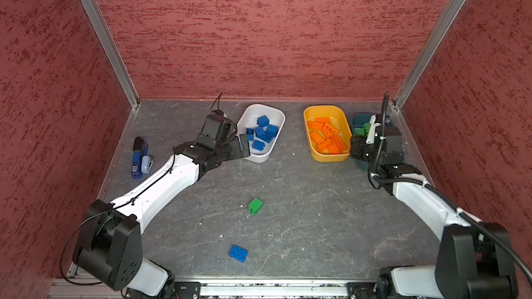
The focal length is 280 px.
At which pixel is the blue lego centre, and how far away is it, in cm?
(271, 131), 109.6 cm
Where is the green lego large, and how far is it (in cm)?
(255, 204), 89.8 cm
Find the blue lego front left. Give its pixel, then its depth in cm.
(238, 252), 81.1 cm
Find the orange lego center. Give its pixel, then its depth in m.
(315, 134), 1.099 m
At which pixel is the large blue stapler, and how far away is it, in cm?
(141, 148), 104.8 cm
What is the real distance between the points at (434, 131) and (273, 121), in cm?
61.3
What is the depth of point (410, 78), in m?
1.15
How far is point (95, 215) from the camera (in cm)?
42.1
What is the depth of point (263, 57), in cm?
108.7
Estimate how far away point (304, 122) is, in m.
1.09
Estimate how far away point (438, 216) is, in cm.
50.0
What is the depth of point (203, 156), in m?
0.60
